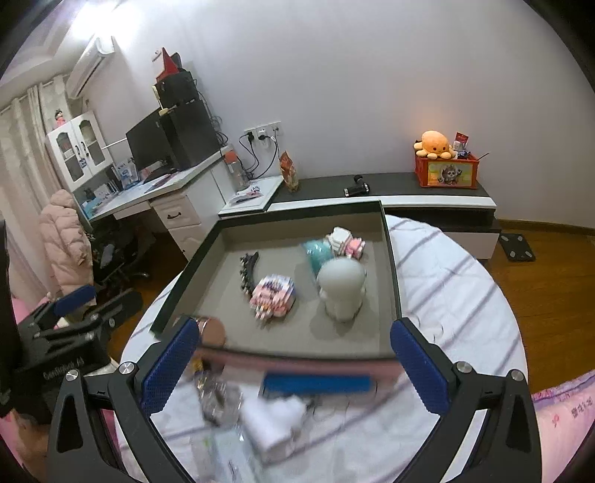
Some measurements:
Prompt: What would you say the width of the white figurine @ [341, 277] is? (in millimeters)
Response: 47 millimeters

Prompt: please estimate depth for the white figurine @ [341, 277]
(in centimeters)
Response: 21.8 centimeters

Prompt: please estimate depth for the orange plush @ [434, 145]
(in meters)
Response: 0.830 meters

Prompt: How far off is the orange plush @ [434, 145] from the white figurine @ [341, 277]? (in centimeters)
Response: 101.7 centimeters

